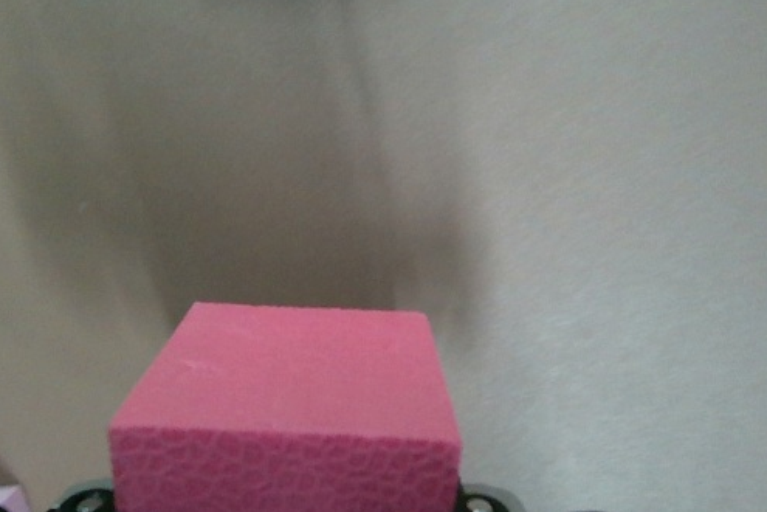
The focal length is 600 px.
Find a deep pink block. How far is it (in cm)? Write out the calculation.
Location: (284, 441)
Opposite edges: (112, 456), (459, 456)
Size in pixels = 459 − 112 = 347 px
Real size ≈ 6.0 cm
Distance = focal length × real size / size in pixels = 600 × 6.0 / 347 = 10.4 cm
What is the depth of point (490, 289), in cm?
18.1
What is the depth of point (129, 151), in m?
0.189
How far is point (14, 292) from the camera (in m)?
0.204
